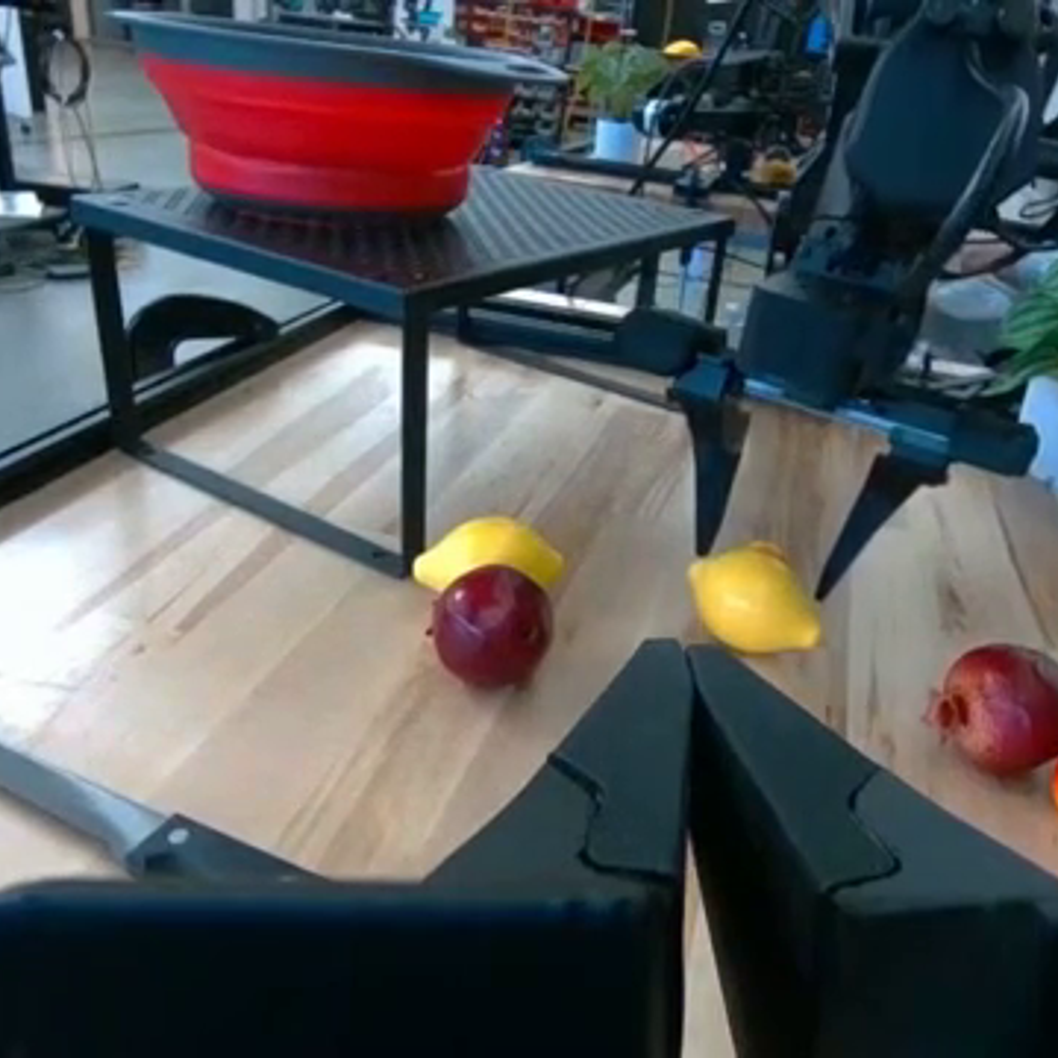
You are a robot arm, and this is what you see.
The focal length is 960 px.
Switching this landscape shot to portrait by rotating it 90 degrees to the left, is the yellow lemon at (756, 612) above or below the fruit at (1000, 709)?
below
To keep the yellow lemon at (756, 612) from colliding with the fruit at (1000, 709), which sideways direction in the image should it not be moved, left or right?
right
